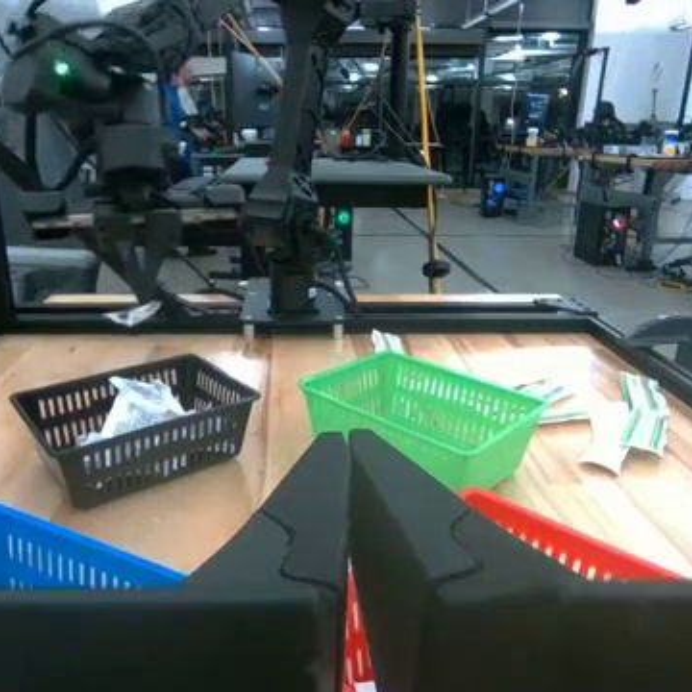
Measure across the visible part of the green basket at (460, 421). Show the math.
True span ~ 17.1 cm
Edge pixels: (302, 382), (523, 453)
Span in the image = sqrt((523 - 302)**2 + (453 - 382)**2) = 232 px
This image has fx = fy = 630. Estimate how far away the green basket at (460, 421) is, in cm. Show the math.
Distance = focal length * true span / span in the image = 630 * 17.1 / 232 = 46.4 cm
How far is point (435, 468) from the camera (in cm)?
40.2
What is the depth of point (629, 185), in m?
3.86
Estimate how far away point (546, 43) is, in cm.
389.8
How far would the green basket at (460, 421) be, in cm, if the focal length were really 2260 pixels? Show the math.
Distance = focal length * true span / span in the image = 2260 * 17.1 / 232 = 166.6 cm
